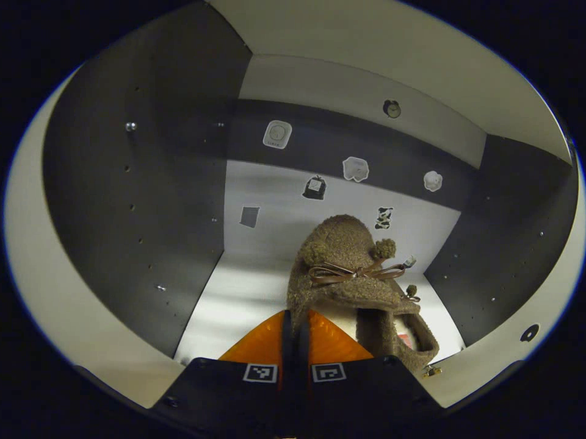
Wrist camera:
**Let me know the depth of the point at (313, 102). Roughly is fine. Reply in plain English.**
Looks like 0.25 meters.

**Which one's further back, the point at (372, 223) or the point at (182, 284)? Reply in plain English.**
My answer is the point at (372, 223).

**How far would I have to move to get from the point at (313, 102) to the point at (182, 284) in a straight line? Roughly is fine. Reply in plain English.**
Straight line: 0.34 meters.

